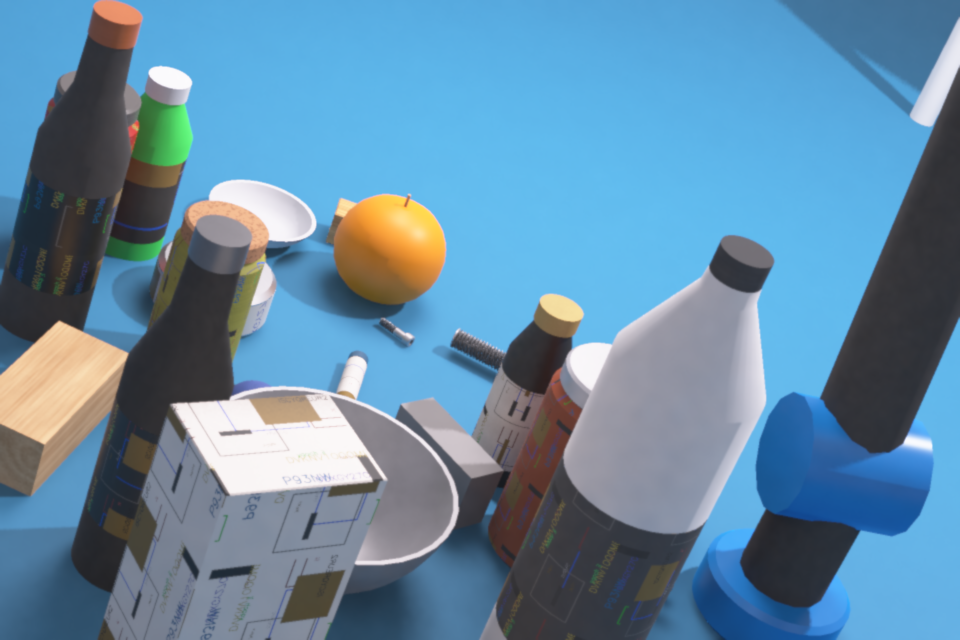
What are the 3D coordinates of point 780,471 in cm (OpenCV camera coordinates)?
(18.8, 9.5, 117.9)

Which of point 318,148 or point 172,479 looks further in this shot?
point 318,148

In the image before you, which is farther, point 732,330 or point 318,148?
point 318,148

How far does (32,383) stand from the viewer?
1.136 m

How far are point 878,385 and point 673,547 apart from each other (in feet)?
0.632

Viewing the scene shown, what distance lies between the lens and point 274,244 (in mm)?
1413

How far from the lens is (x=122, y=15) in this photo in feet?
3.762

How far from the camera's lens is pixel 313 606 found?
0.974 meters

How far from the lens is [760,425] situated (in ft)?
4.793

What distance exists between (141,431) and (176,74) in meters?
0.382

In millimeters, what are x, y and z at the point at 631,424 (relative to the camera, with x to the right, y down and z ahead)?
(80, 55, 994)

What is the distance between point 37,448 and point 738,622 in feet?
1.484

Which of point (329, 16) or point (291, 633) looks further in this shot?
point (329, 16)

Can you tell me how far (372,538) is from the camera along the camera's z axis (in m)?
1.175

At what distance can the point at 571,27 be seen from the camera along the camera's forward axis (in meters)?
2.015

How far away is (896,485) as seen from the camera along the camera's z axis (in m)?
1.160

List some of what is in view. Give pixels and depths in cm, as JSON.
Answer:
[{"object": "bottle", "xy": [644, 462], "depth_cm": 99.7}, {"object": "block", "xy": [53, 403], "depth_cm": 112.7}]

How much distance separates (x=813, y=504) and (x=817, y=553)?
49mm
